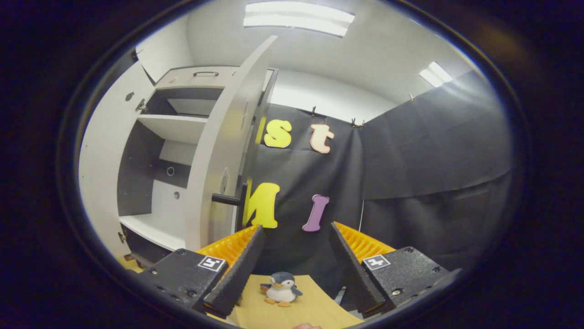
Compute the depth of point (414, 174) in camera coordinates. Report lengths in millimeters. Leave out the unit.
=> 568
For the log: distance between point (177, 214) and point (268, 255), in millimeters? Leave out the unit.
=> 619
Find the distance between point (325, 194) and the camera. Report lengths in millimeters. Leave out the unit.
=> 910
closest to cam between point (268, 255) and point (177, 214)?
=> point (177, 214)
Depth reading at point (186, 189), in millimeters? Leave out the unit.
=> 538
